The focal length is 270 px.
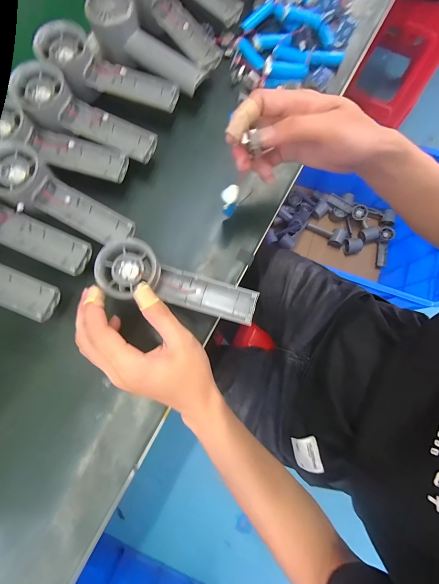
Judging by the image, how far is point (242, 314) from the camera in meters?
0.280

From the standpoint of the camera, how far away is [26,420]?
279 mm

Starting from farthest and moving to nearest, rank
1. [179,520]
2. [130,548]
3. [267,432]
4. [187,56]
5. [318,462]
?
[179,520], [130,548], [267,432], [318,462], [187,56]

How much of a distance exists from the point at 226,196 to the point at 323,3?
12.99 inches

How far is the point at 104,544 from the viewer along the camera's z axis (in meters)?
0.825

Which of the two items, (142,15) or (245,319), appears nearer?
(245,319)

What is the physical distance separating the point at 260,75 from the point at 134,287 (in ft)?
1.019

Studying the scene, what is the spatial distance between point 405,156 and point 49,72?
381 millimetres

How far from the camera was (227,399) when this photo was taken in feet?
1.542

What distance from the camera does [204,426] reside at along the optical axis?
25.7 cm

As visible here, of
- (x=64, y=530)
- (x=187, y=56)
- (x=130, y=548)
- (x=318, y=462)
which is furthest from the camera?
(x=130, y=548)

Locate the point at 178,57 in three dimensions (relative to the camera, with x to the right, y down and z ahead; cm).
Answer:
(-5.0, -28.7, 32.9)

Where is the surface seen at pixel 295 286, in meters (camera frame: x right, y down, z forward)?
(0.137, -0.011, 0.488)

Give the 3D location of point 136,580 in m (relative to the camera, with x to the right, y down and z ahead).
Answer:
(-0.234, 0.818, 0.760)

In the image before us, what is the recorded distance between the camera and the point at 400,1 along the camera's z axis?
797 millimetres

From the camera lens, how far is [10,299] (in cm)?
27.1

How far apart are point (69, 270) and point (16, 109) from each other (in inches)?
7.22

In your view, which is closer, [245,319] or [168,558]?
[245,319]

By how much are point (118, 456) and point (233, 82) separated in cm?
47.4

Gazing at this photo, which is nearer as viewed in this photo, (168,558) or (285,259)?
(285,259)

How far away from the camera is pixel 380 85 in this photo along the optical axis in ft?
4.145

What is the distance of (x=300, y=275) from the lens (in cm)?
48.3

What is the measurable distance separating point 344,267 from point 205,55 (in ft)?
3.053
